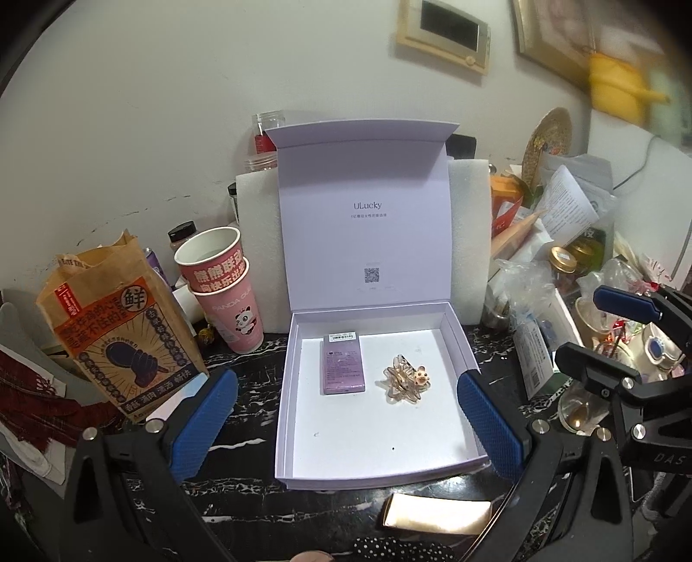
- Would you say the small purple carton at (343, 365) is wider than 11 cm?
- no
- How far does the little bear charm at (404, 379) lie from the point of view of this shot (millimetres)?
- 306 mm
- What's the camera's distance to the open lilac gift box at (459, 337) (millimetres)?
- 327 mm
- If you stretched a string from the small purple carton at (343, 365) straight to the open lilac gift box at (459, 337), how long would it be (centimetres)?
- 15.9 cm
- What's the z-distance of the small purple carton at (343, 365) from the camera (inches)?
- 13.4 in
